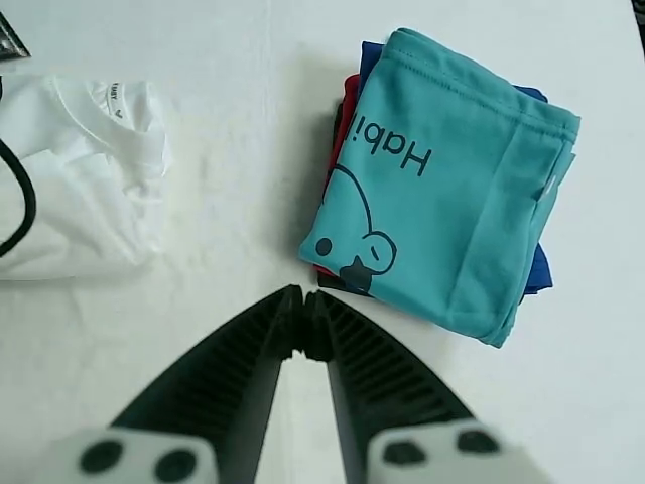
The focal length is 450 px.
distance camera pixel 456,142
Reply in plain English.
Seen from the camera, pixel 456,142 lies at a depth of 0.301 meters.

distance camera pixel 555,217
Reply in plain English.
Seen from the camera, pixel 555,217 lies at a depth of 0.396 meters.

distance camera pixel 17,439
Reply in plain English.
Seen from the camera, pixel 17,439 lies at a depth of 0.270 meters.

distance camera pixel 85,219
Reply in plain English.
Seen from the camera, pixel 85,219 lies at a depth of 0.306 meters.

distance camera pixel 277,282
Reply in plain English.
Seen from the camera, pixel 277,282 lies at a depth of 0.328 meters.

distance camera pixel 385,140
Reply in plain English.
Seen from the camera, pixel 385,140 lies at a depth of 0.298 meters.

